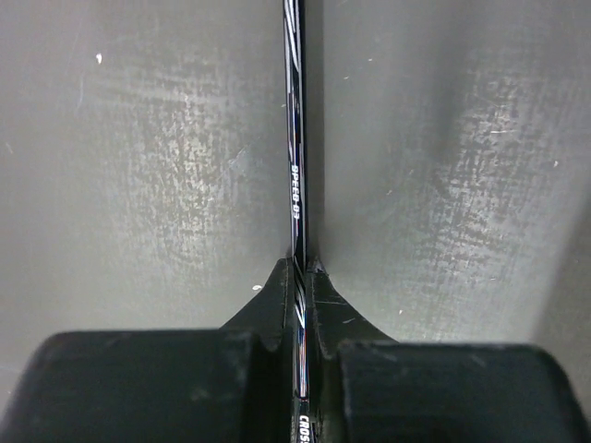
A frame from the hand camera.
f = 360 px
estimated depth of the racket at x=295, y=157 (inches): 5
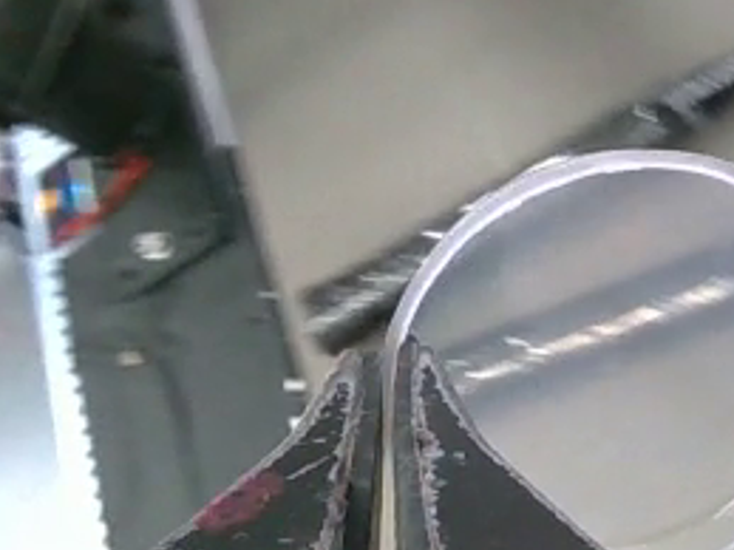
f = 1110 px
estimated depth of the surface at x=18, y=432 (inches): 21
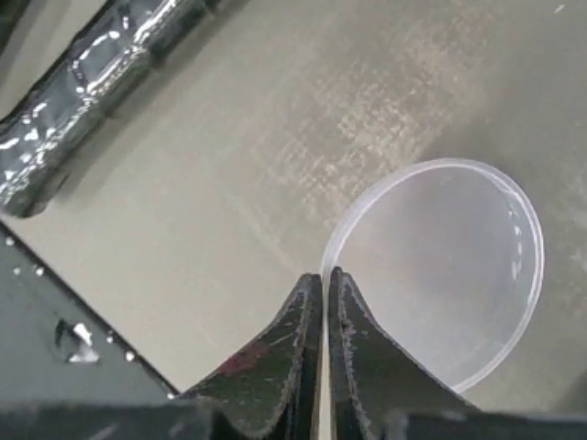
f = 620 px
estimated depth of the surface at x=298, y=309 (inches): 5
